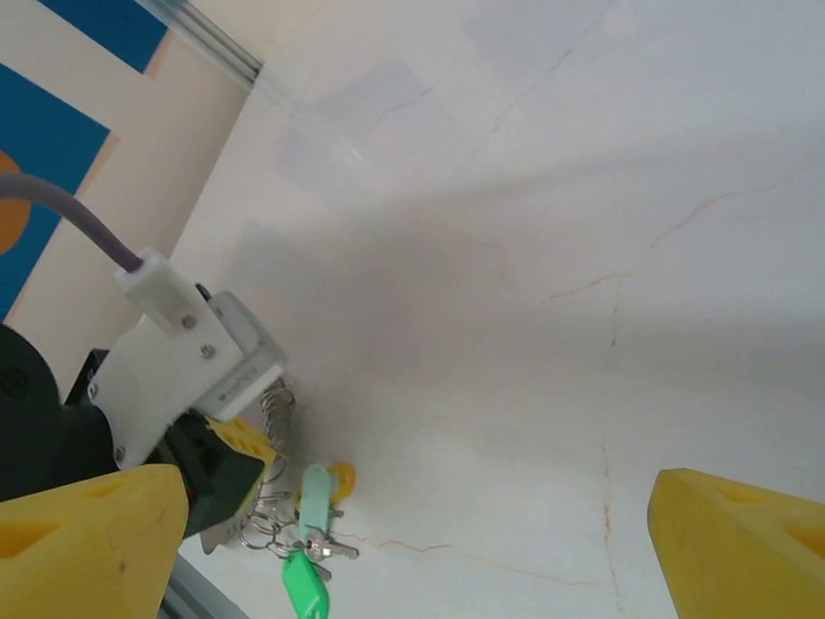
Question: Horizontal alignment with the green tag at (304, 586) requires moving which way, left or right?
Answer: Left

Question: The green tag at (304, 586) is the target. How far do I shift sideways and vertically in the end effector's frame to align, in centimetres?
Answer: 6.1 centimetres left; 19.2 centimetres down

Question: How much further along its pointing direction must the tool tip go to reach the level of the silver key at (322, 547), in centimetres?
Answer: 12.9 centimetres

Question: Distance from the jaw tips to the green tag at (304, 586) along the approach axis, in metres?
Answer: 0.112 metres

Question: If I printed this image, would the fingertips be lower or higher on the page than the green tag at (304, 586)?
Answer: Higher

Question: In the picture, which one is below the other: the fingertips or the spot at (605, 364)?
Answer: The fingertips

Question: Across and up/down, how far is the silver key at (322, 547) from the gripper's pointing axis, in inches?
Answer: 2.1 inches left; 7.1 inches down

